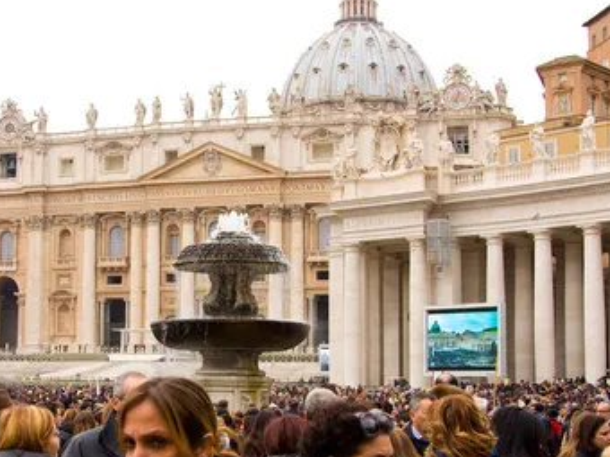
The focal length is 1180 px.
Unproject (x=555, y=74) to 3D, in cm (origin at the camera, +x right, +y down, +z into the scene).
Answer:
(1240, -766, 5979)

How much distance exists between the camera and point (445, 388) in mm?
7697

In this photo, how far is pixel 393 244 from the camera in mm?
38925

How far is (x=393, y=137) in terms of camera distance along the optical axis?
56.8 m

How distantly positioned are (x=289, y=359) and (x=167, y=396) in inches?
2389

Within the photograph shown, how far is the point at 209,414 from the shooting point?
3800mm

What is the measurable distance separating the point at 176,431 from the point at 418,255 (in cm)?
3379

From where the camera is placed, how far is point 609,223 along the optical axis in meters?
35.0

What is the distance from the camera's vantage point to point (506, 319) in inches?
1520

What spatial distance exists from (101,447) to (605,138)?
147 feet

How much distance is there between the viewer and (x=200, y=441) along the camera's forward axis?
373 centimetres

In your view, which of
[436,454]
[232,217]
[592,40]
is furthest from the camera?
[592,40]

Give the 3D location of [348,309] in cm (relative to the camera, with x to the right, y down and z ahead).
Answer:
(141, 261, 3820)

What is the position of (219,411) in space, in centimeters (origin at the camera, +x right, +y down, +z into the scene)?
(-89, 191, 1218)

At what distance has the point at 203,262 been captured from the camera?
762 inches

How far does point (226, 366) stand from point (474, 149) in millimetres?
60443

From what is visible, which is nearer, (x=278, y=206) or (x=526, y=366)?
(x=526, y=366)

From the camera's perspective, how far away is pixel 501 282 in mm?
36441

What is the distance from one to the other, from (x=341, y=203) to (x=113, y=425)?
32026mm

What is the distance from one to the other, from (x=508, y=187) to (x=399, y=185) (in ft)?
12.0

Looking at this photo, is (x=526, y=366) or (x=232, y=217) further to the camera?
(x=526, y=366)

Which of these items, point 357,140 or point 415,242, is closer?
point 415,242

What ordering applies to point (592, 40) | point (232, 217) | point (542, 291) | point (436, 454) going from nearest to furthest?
point (436, 454), point (232, 217), point (542, 291), point (592, 40)
